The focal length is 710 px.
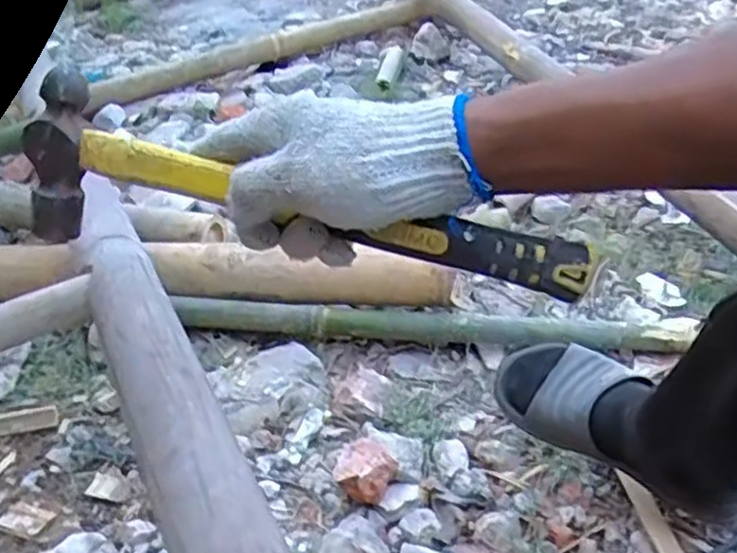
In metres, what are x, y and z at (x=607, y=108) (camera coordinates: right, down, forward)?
(0.110, -0.077, 0.328)

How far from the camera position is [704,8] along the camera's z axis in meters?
1.850

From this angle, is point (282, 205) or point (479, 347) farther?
point (479, 347)

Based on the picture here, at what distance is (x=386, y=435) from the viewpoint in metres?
0.807

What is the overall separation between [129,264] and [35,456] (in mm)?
288

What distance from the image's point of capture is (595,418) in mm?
680

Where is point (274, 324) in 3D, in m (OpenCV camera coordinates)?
(-0.122, 0.062, 0.932)

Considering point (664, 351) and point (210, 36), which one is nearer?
point (664, 351)

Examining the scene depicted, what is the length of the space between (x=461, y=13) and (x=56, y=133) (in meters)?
1.283

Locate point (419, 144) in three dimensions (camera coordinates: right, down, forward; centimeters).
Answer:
(2.4, -6.1, 33.0)

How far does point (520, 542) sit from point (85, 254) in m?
0.515

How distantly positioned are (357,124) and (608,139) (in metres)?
0.118

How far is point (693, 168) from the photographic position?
0.343 m

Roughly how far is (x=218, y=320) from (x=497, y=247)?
2.061ft

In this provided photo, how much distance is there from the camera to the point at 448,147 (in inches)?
12.95

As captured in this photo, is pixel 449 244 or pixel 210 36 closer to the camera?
pixel 449 244

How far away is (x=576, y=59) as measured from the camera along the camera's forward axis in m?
1.625

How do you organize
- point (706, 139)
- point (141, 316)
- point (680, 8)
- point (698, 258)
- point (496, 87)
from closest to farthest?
1. point (706, 139)
2. point (141, 316)
3. point (698, 258)
4. point (496, 87)
5. point (680, 8)

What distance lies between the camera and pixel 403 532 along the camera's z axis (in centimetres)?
71.4

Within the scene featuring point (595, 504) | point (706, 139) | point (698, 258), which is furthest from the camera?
point (698, 258)

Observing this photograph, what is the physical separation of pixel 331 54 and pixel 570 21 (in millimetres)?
614

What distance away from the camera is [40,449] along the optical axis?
0.827 meters

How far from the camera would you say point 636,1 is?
6.226ft
